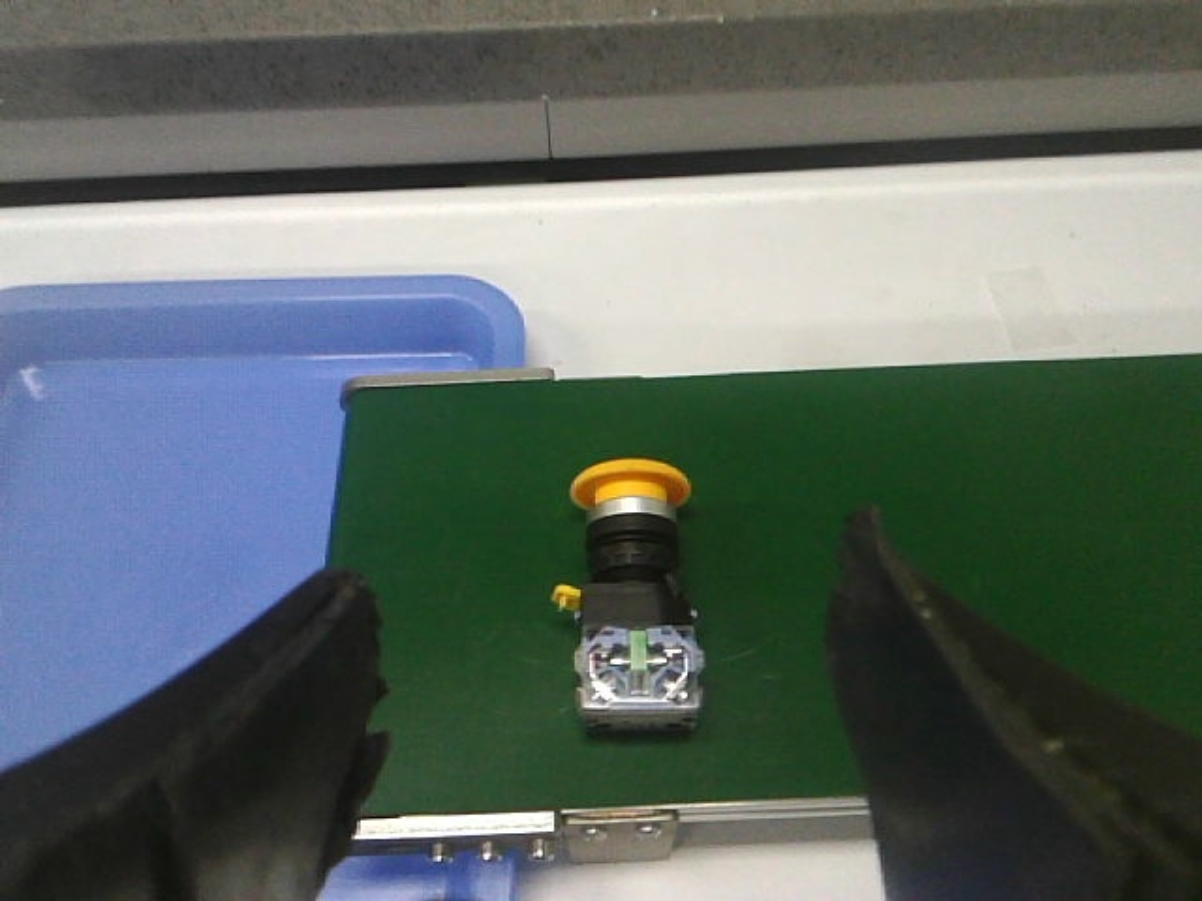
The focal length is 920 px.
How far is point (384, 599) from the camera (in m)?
0.298
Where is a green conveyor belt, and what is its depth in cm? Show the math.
Location: (1037, 487)
Endpoints: (763, 376), (779, 796)
Apparent size = √((779 − 763)² + (796 − 376)²) = 420 px
Physical size ≈ 14.4 cm
Depth = focal length × physical size ÷ apparent size = 920 × 14.4 ÷ 420 = 31.5 cm
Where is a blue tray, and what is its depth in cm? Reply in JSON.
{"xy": [173, 417], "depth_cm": 41.1}
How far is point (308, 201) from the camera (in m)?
0.487
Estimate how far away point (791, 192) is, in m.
0.484
